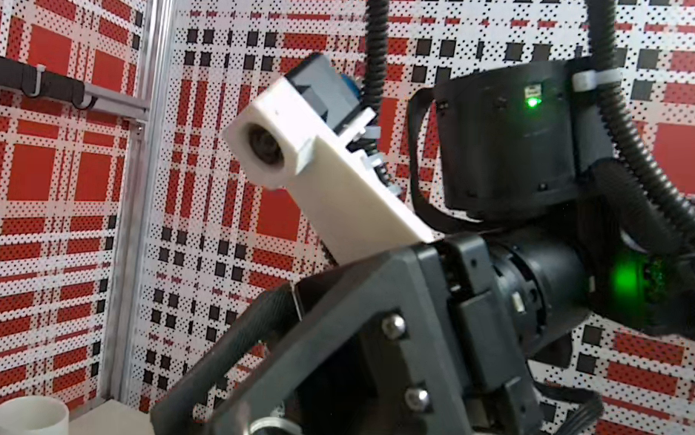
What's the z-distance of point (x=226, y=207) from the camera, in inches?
Roughly 30.9 in.
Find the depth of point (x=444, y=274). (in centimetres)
Approximately 17.9 cm.
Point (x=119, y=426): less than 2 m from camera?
Yes
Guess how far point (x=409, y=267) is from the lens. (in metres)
Somewhere near 0.166 m.
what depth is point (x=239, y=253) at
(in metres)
The camera is 0.783 m from point (x=239, y=253).
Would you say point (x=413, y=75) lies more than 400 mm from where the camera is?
Yes
